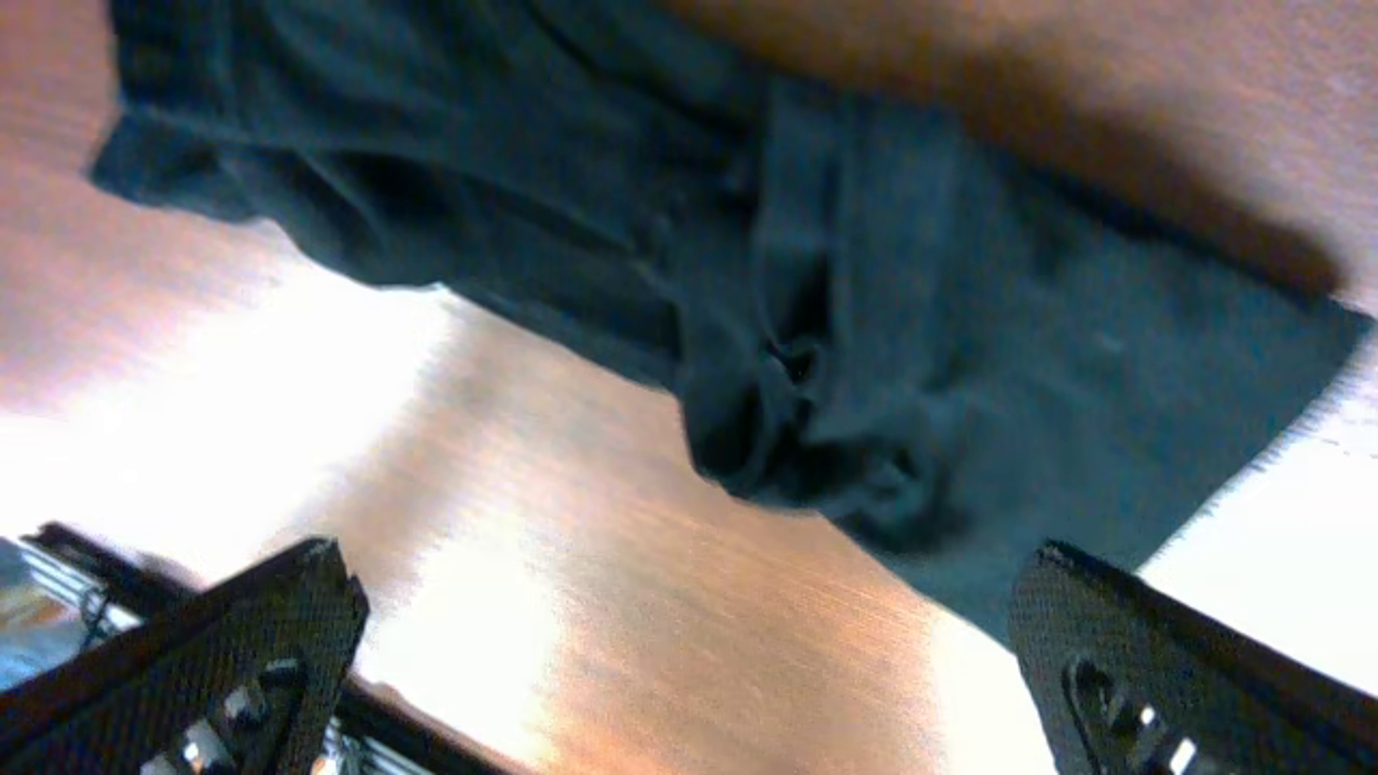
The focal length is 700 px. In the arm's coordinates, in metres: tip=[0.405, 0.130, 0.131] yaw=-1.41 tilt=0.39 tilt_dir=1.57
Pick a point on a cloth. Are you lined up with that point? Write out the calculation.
Cloth: pixel (974, 367)
Spot straight below the gripper: (825, 397)
Gap right in the picture ≈ 0.033 m
Gap up in the picture ≈ 0.012 m
Picture right, in the arm's axes = (cos(yaw), sin(yaw)) = (cos(-1.41), sin(-1.41)) = (0.160, -0.987)
Picture up, in the arm's axes = (-sin(yaw), cos(yaw)) = (0.987, 0.160)
Move = gap right × picture right + gap up × picture up = 0.033 × (0.160, -0.987) + 0.012 × (0.987, 0.160) = (0.017, -0.031) m
New position = tip + move = (0.405, 0.130) + (0.017, -0.031) = (0.422, 0.099) m
Length of the move = √(0.017² + (-0.031)²) = 0.035 m
Lined up (within 0.02 m)? 0.035 ≥ 0.02, so no
